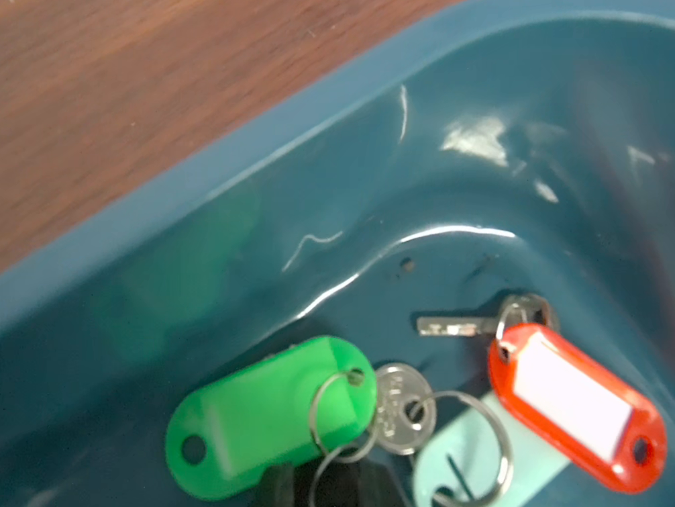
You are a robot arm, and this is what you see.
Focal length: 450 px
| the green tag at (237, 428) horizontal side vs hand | left |
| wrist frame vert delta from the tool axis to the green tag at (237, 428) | up by 0.7cm |
